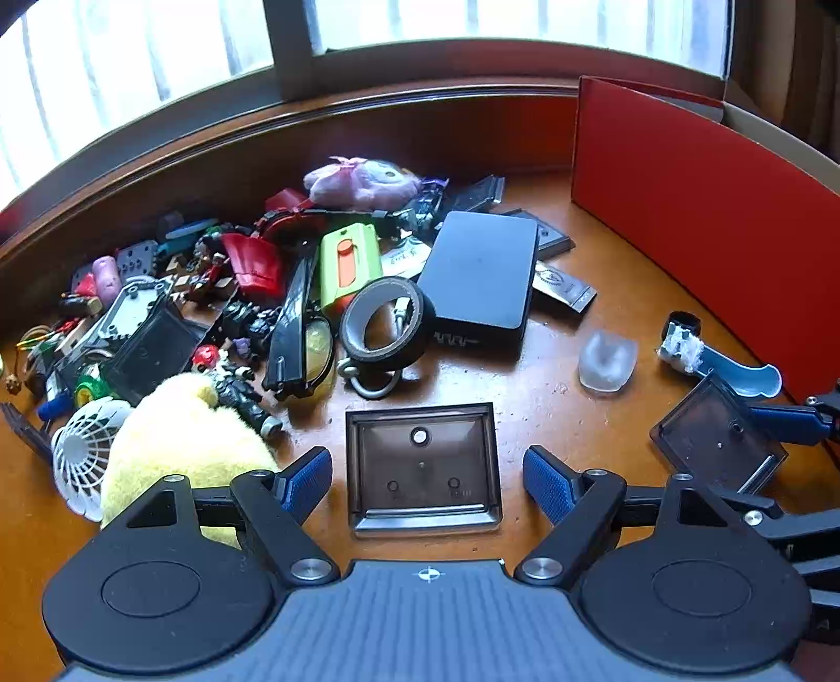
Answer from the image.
Q1. As a diptych made by cutting this image in two, which panel shows the yellow plush, right or left?
A1. Left.

Q2. Which side of the image, left or right, is farther from the yellow plush?
A2. Right.

